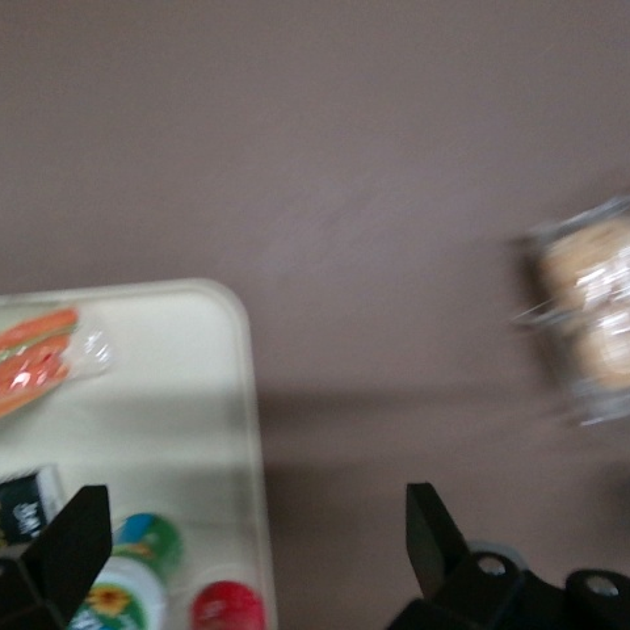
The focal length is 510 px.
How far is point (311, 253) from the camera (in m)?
0.345
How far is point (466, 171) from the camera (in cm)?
34.6
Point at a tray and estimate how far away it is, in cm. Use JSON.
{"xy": [171, 394], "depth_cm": 34.2}
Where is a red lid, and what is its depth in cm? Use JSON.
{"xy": [227, 607], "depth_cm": 32.1}
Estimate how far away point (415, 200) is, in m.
0.346
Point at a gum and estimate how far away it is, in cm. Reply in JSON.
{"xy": [125, 586], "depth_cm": 26.4}
